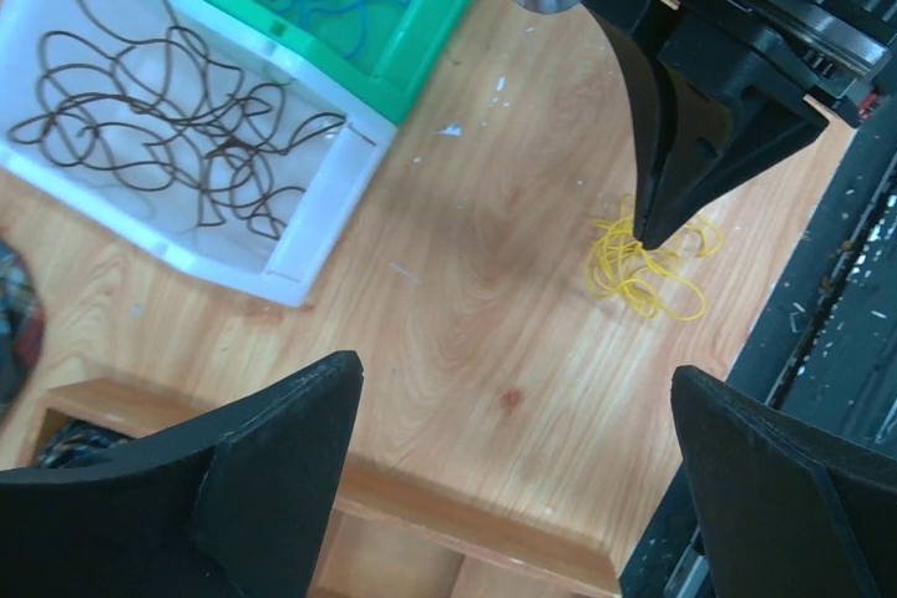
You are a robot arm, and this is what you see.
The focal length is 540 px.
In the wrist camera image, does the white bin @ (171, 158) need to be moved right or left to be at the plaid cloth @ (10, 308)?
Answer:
left
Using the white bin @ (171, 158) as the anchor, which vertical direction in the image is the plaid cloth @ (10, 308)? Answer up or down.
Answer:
down
